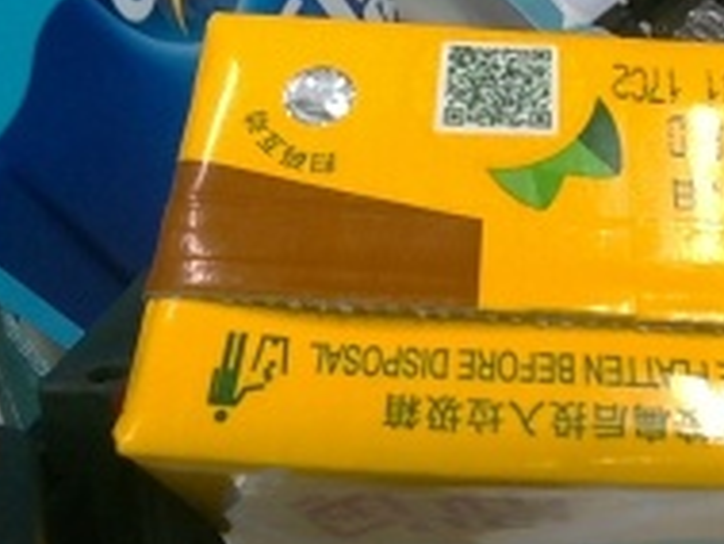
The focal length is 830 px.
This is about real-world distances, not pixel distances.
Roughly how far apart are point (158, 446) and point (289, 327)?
0.01 m

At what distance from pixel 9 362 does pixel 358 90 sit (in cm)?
11.6

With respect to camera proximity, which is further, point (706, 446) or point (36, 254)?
point (36, 254)

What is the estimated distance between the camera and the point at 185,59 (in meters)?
0.18

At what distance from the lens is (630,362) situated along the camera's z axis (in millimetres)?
64

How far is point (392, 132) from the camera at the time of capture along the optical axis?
74mm

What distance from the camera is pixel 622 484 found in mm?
62

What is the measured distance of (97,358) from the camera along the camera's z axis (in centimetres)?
7.9

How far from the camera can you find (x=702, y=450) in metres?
0.06

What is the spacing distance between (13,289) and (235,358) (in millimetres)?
102

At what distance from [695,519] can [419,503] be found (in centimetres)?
2.3

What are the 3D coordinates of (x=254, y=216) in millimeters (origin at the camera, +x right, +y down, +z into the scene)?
(-9, -5, 72)

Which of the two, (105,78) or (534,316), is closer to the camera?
(534,316)

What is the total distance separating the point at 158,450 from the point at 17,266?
0.10m

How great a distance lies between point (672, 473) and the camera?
0.200 feet

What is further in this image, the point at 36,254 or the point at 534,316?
the point at 36,254

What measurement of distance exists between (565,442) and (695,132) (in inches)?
1.22

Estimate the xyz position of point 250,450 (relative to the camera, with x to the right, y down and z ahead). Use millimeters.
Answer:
(-8, 14, 65)

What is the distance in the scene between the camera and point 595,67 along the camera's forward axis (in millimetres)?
75

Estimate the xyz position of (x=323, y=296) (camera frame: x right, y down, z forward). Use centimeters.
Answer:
(-0.3, 0.2, 6.9)

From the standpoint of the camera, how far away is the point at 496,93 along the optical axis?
0.247ft
